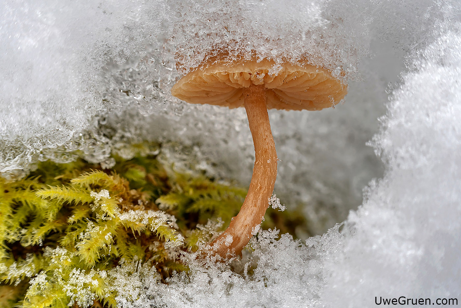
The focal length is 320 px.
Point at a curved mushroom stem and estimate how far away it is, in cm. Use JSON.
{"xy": [258, 176], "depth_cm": 5.7}
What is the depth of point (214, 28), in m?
0.050
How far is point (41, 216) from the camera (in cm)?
5.1
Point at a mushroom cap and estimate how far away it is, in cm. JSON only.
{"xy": [267, 74], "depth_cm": 5.1}
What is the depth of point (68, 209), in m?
0.053
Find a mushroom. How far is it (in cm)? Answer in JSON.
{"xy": [257, 102], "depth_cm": 5.8}
